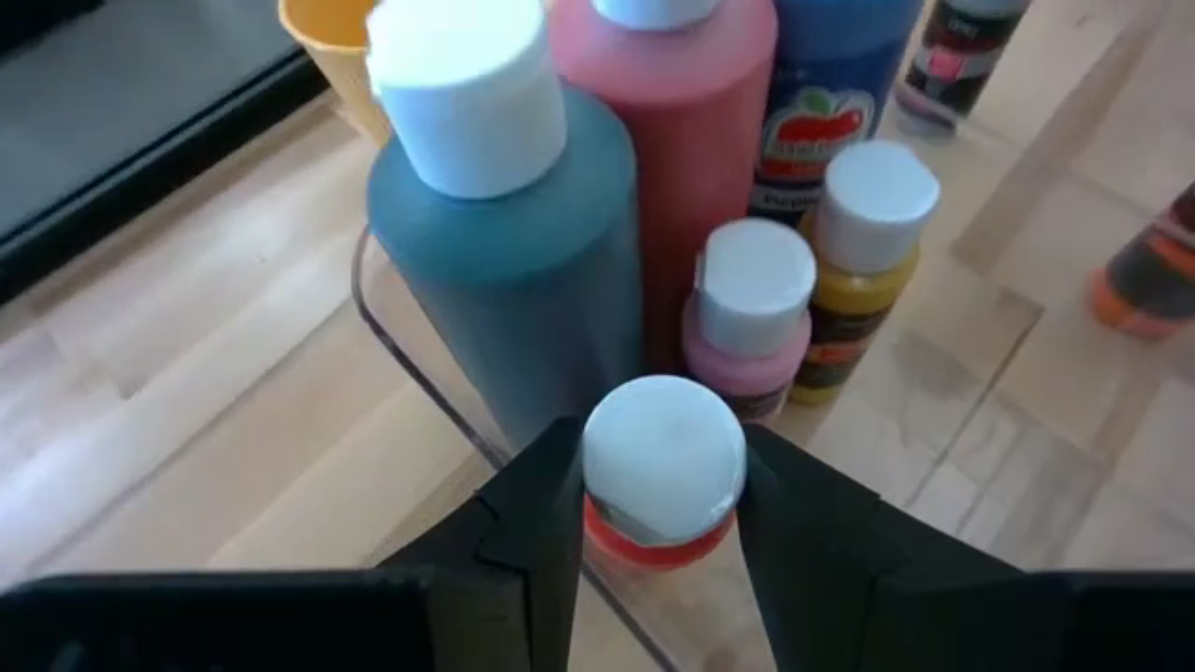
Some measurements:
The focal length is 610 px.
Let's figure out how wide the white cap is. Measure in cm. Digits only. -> 2.5
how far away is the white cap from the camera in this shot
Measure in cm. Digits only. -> 9.4
